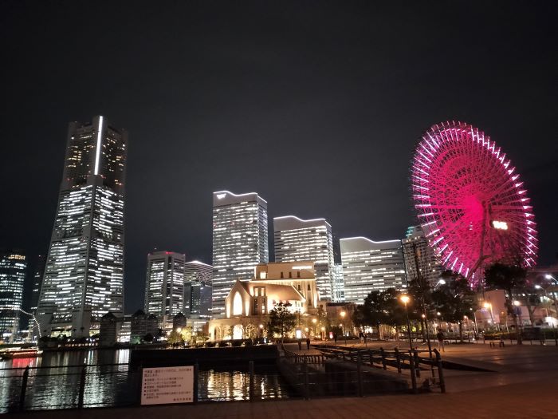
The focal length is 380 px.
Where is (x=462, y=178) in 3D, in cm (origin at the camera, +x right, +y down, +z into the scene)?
(2924, -495, 6041)

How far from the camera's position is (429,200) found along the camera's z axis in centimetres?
5991

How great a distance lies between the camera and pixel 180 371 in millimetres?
12164

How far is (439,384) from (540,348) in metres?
28.9

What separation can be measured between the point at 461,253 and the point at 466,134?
1922cm

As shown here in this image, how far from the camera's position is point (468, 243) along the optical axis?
62625 mm

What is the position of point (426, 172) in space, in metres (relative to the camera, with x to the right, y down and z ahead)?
(23.19, -5.78, 59.84)

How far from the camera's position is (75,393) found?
34.1 m

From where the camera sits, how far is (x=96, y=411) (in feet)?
38.3

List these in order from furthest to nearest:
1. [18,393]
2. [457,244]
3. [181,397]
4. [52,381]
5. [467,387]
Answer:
[457,244], [52,381], [18,393], [467,387], [181,397]

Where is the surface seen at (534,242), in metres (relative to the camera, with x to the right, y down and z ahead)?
(41.23, 5.27, 61.25)

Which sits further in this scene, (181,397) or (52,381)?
(52,381)

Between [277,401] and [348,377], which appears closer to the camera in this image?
[277,401]

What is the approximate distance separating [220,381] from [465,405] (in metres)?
35.4

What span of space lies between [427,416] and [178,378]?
295 inches

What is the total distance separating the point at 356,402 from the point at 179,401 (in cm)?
562

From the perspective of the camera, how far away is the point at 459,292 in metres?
79.6

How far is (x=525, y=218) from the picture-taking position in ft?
201

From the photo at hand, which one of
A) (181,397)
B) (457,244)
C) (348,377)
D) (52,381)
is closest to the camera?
(181,397)

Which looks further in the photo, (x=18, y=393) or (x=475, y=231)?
(x=475, y=231)

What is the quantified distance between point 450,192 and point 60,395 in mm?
56966

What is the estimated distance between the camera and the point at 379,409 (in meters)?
11.2

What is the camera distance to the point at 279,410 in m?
11.2
